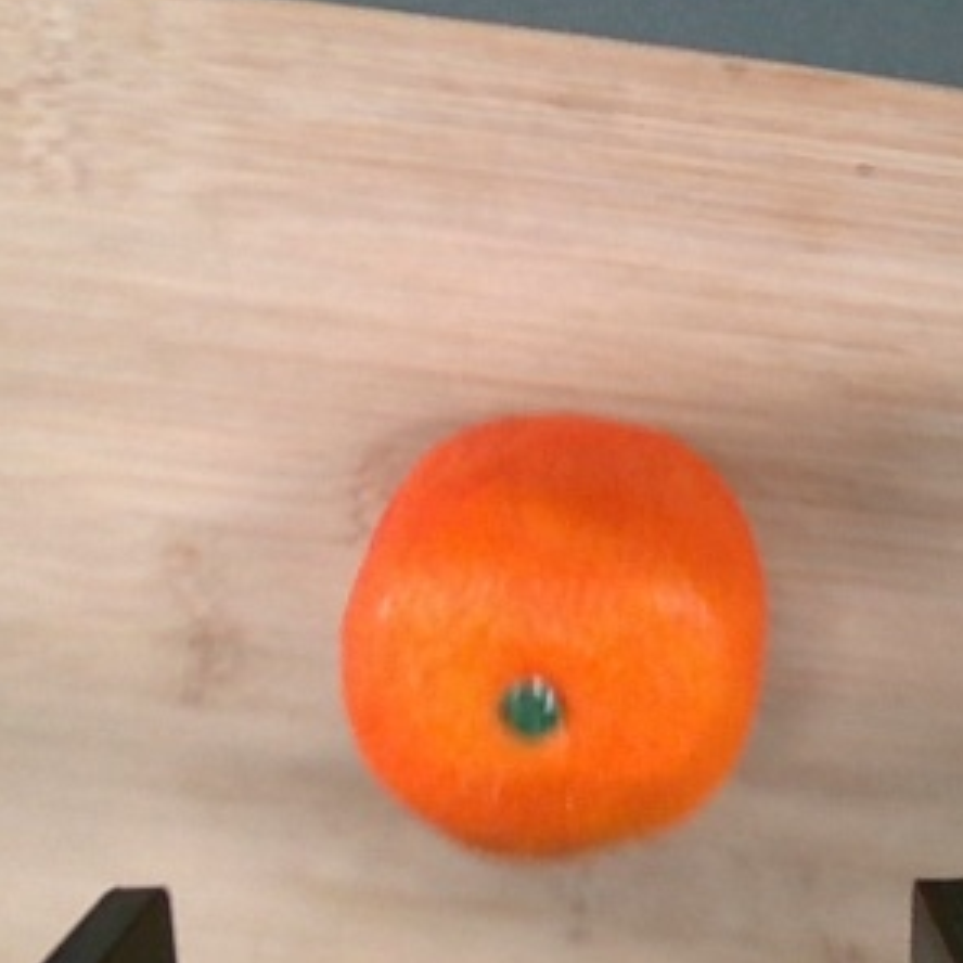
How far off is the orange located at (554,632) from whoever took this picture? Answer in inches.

6.9 in

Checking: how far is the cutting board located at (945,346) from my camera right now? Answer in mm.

219 mm

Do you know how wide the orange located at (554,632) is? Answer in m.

0.064 m

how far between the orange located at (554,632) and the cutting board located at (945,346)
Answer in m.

0.090 m

